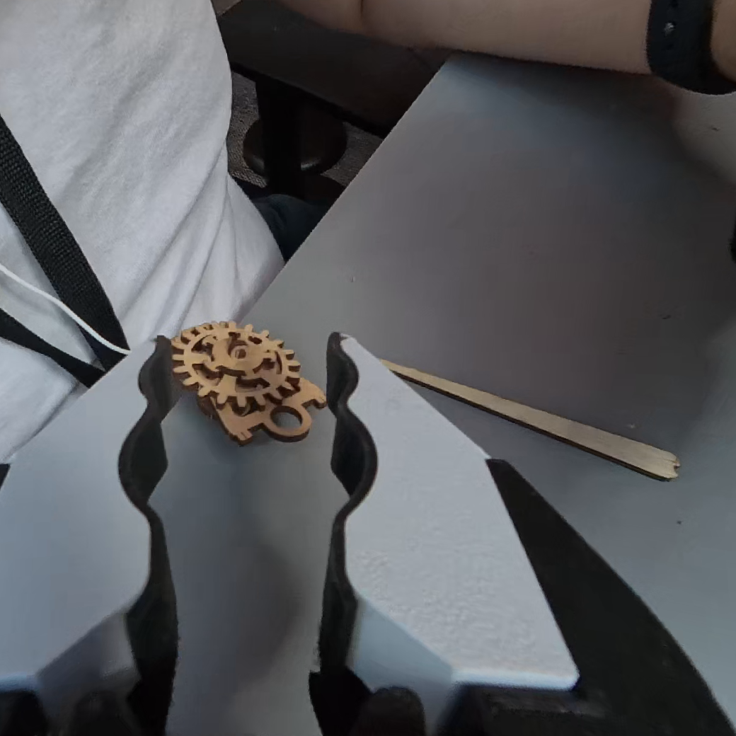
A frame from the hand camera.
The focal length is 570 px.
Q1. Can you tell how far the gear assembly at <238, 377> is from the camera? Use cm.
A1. 18.6 centimetres

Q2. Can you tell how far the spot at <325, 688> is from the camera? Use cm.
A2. 15.5 centimetres

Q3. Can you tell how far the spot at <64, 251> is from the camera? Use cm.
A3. 16.9 centimetres

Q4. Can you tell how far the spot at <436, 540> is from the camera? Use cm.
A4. 8.2 centimetres

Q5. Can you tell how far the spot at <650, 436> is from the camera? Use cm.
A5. 19.8 centimetres

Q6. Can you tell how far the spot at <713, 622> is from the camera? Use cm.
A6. 17.0 centimetres

